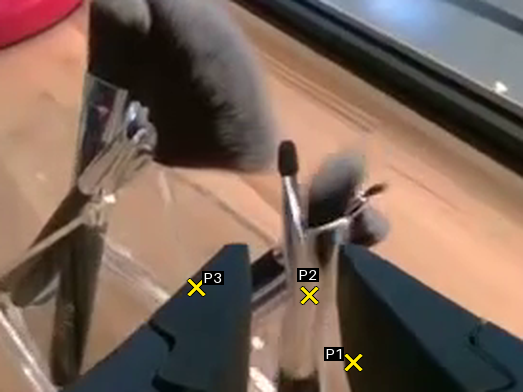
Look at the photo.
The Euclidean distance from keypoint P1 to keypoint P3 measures 3 cm.
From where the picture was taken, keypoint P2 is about 13 cm away.
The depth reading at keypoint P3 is 9 cm.
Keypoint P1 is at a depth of 10 cm.
